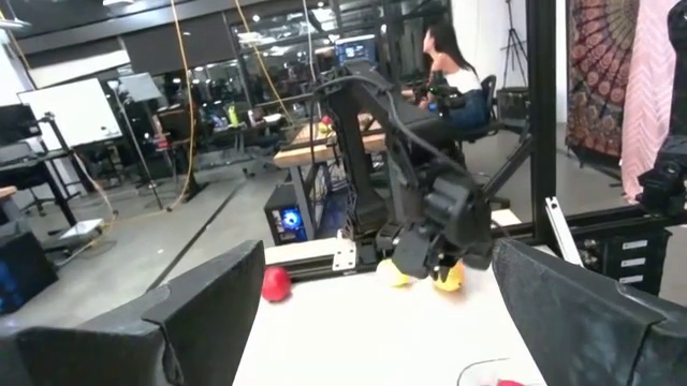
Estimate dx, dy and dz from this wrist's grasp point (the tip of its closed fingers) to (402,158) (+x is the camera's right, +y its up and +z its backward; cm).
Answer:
(6.1, 6.9, -34.4)

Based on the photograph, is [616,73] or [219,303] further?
[616,73]

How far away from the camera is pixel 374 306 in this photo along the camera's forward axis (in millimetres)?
655

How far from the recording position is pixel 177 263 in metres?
2.903

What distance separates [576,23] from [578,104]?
717 millimetres

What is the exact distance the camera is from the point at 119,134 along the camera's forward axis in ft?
14.316

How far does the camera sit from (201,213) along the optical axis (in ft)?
12.944

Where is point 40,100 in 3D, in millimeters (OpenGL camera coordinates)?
(-3705, 1164, -4152)

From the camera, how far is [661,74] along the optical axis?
2.248 m

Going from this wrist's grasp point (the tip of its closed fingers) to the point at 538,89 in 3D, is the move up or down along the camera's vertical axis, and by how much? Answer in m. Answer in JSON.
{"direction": "up", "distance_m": 0.210}

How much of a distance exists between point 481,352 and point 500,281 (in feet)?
1.578

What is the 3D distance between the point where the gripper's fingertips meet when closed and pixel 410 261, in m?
0.380

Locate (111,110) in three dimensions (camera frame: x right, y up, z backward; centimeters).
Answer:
(-293.5, 106.6, -428.2)

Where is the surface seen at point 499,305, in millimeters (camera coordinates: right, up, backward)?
(261, -186, -592)

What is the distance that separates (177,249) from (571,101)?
13.062ft

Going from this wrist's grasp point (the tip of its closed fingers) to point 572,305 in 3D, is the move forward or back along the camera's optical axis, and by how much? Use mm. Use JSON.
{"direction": "back", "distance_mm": 36}

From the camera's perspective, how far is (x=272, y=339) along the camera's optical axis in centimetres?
62.0

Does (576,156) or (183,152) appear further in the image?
(183,152)

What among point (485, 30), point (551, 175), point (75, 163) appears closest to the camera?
point (551, 175)

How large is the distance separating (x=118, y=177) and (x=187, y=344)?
5.654 metres

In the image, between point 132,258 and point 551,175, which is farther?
point 132,258

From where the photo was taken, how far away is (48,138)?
3485 millimetres

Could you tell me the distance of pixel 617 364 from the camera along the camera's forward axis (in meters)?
0.063

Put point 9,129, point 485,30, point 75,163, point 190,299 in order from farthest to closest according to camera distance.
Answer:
point 485,30, point 75,163, point 9,129, point 190,299

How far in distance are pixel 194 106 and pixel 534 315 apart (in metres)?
4.878

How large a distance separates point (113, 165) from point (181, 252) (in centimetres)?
250.4

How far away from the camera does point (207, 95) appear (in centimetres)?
442.9
